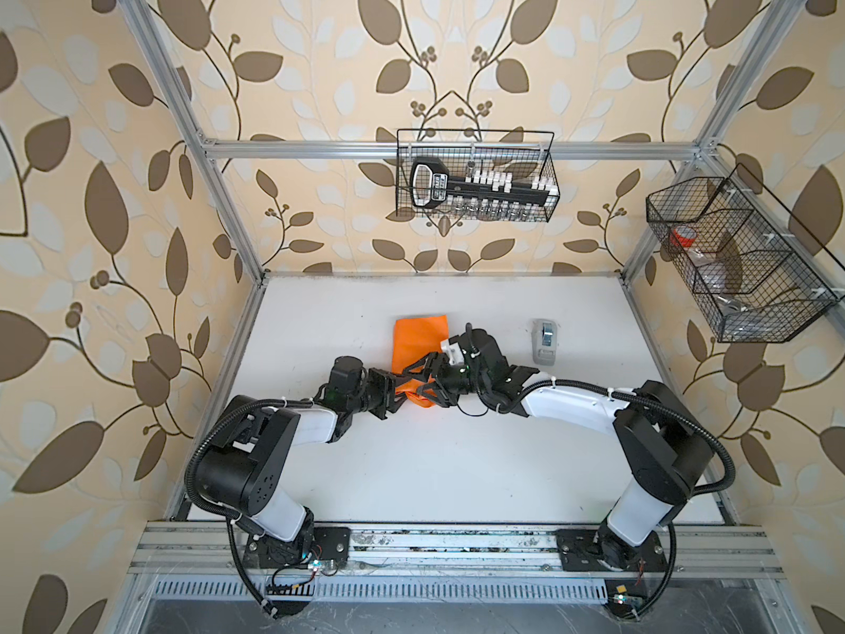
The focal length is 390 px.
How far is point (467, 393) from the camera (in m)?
0.752
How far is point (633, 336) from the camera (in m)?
1.091
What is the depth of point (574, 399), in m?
0.567
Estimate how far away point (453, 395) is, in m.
0.775
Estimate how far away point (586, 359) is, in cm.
102.0
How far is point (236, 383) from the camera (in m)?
0.998
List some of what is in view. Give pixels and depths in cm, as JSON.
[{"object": "grey tape dispenser", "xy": [543, 331], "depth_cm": 102.1}]
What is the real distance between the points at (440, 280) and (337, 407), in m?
0.595
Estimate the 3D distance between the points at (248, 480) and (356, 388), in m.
0.326
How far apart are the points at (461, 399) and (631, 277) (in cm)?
77.7
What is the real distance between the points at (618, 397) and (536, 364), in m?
0.505
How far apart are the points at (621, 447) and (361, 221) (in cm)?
86.6
